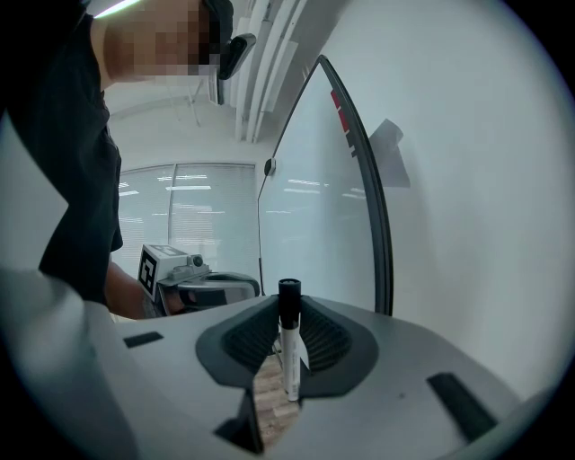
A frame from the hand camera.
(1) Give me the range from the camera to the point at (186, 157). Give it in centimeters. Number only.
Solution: 146.5
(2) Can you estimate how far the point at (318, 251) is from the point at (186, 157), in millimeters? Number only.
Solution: 2135
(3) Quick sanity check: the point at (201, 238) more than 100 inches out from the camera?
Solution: no
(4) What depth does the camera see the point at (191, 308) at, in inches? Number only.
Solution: 5.7
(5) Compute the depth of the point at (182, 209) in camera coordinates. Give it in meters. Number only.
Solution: 1.412
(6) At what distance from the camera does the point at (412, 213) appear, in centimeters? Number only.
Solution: 11.8
